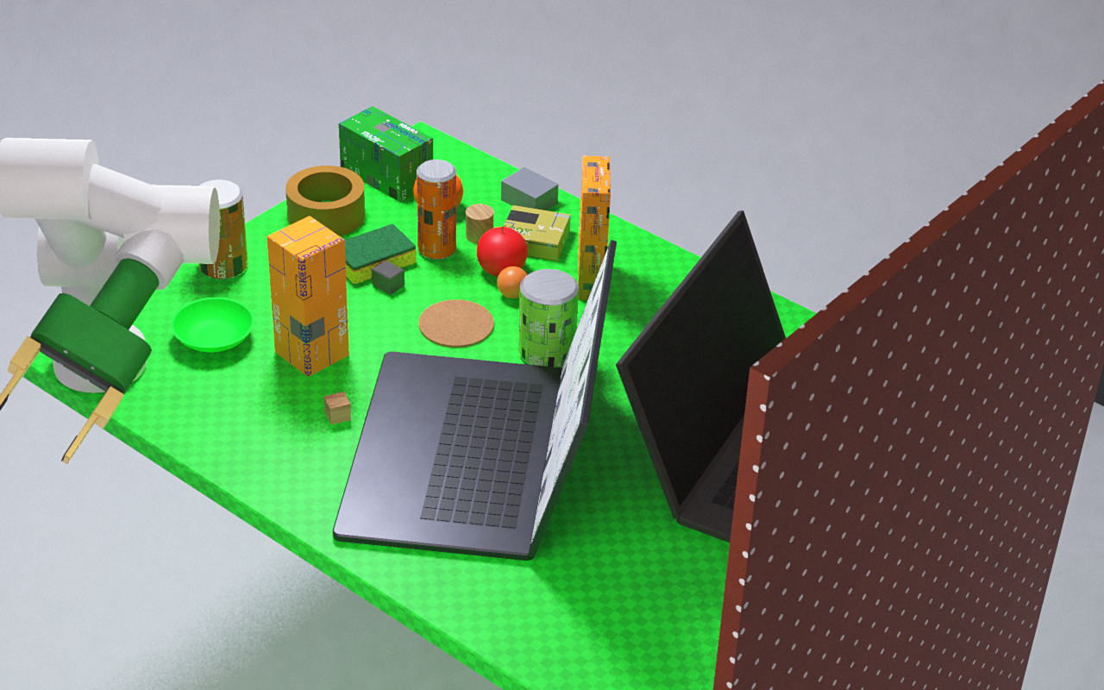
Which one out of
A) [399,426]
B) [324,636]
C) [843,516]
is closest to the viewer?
[843,516]

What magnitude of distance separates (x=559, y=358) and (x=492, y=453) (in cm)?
19.6

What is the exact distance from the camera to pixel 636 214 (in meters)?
4.10

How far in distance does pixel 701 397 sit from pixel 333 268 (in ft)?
1.58

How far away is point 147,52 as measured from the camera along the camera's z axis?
14.910ft

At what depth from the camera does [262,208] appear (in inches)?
160.44

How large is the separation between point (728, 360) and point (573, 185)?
5.728 ft

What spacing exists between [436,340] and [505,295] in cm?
12.5

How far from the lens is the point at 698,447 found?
2404 millimetres

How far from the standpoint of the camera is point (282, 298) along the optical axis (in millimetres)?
2527

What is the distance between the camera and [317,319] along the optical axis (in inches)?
99.39

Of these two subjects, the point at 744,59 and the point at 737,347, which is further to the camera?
the point at 744,59

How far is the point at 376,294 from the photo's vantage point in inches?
106.51

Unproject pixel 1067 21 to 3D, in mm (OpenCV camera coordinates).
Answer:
(1214, -761, 4779)

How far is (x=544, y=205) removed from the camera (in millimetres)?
2863

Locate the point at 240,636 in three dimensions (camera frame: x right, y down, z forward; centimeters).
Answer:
(-48.5, 45.3, 315.5)

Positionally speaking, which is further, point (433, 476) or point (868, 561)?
point (433, 476)

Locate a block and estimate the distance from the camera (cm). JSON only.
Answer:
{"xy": [388, 277], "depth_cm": 268.9}

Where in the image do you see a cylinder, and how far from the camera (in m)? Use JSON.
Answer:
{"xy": [478, 222], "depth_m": 2.780}
